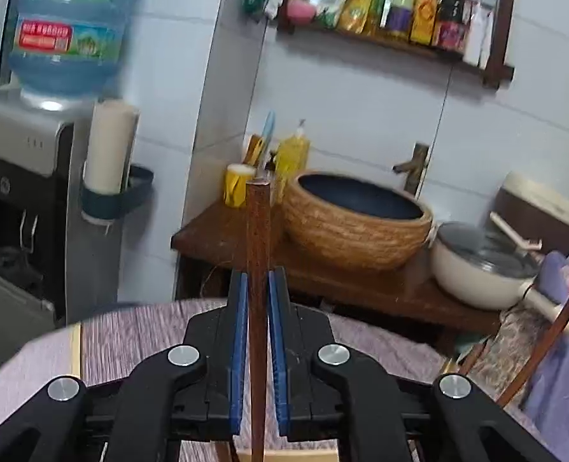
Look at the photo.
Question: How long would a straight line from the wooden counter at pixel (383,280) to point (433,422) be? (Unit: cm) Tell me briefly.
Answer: Estimated: 84.0 centimetres.

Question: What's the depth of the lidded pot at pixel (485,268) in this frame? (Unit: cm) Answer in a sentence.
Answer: I'd say 76.1 centimetres.

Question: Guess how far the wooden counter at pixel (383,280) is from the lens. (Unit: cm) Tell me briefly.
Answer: 87.7 centimetres, roughly.

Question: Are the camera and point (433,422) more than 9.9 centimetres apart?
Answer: No

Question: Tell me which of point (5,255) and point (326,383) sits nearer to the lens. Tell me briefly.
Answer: Going with point (326,383).

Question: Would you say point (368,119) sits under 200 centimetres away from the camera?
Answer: Yes

